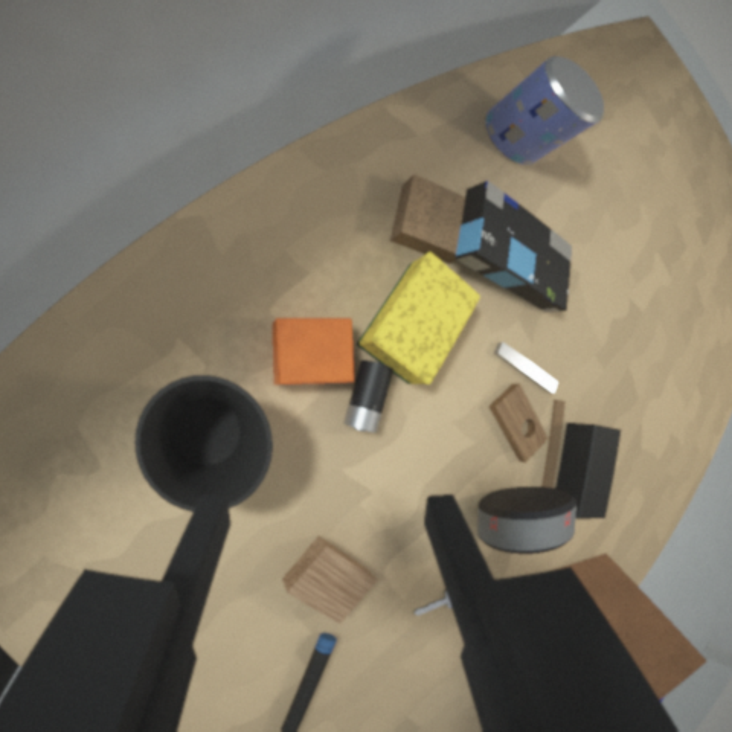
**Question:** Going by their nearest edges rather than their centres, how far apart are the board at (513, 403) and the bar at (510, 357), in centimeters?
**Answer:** about 1.3 cm

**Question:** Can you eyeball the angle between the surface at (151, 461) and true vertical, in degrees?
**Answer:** about 9 deg

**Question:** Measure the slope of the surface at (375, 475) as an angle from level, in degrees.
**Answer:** about 0 deg

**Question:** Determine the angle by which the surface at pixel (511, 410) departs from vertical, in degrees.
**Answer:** about 90 deg

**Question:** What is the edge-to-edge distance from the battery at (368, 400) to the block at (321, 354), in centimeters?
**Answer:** about 0.5 cm

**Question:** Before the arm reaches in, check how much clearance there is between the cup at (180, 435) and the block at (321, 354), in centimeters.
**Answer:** about 2.9 cm

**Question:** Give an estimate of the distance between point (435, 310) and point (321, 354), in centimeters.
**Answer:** about 9.2 cm

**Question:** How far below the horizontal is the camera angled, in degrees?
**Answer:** about 70 deg

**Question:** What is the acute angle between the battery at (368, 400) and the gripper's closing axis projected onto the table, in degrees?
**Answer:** about 73 deg

